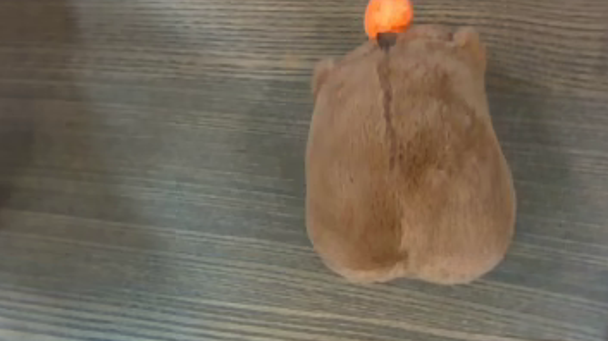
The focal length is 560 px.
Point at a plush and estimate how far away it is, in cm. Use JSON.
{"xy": [410, 192], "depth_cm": 19.6}
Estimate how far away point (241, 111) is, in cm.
29.7
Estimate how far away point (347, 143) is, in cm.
20.6
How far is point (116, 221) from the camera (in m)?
0.311
